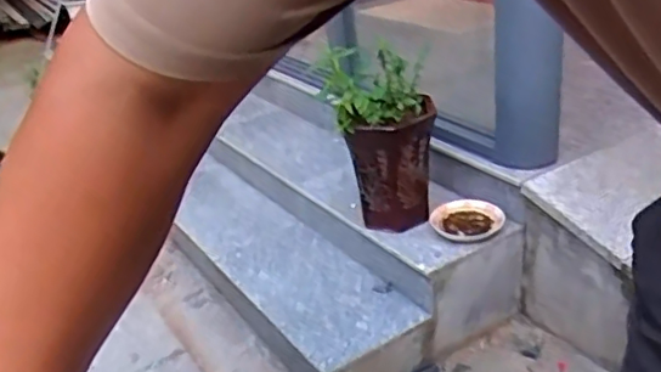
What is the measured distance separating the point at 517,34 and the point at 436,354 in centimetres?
77.1

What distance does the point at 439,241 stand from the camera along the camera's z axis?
65.46 inches

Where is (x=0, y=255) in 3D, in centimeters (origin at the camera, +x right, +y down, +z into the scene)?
(-16.5, 3.5, 34.4)

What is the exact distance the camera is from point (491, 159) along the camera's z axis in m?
1.764

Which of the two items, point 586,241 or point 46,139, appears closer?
point 46,139

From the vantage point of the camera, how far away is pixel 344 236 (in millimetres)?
1898

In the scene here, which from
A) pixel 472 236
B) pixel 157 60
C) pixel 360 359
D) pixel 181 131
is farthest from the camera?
pixel 472 236

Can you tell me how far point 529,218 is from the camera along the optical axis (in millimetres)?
1680

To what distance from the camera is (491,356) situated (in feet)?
5.402

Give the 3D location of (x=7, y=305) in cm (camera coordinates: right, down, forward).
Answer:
(-16.0, 5.9, 34.0)

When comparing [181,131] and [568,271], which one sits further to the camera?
[568,271]

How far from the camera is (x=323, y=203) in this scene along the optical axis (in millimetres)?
2020

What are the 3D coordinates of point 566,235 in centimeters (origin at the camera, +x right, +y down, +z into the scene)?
(53.0, 11.0, 154.3)

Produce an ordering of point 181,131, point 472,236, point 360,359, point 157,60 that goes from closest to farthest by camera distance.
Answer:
1. point 157,60
2. point 181,131
3. point 360,359
4. point 472,236

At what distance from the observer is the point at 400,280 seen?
5.573ft

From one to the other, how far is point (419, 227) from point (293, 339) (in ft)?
1.363

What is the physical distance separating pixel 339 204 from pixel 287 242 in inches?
7.56

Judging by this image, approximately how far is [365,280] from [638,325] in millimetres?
1121

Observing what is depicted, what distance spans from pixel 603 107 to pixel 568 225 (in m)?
0.636

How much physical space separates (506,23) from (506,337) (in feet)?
2.464

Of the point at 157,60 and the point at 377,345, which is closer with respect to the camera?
the point at 157,60

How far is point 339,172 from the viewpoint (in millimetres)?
2071

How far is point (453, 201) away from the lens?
1.774 m
